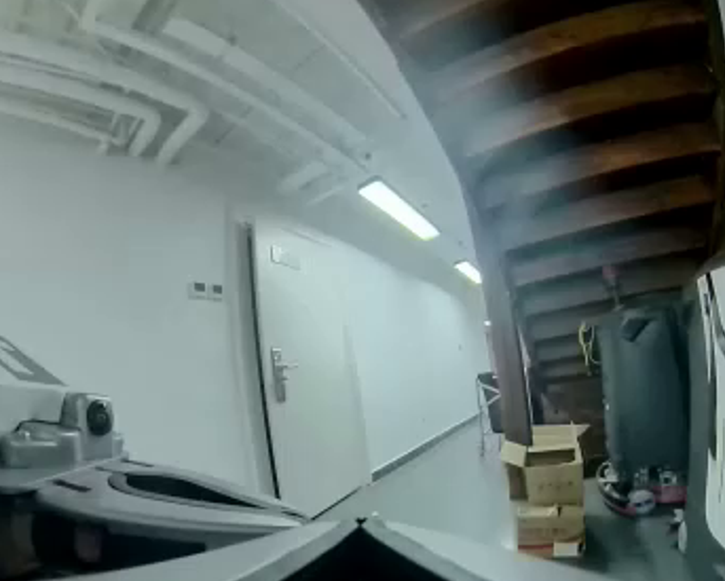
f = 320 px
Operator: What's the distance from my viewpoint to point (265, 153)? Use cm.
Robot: 224.0cm.
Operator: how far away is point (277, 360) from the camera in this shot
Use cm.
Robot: 188.8cm.
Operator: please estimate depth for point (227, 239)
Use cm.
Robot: 191.0cm.
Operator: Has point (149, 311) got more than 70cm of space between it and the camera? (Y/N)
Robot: Y.
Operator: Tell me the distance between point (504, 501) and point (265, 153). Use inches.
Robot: 110.8in.
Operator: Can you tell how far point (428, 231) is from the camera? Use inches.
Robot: 119.8in.
